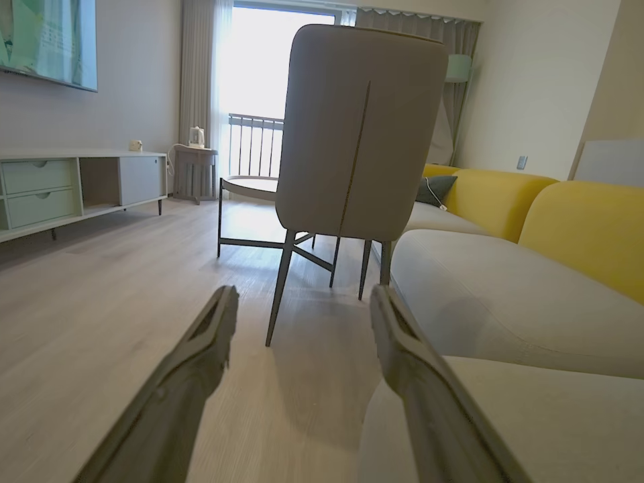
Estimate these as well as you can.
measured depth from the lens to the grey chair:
0.849 m
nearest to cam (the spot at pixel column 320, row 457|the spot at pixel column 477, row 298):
The spot at pixel column 320, row 457
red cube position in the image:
Not in view
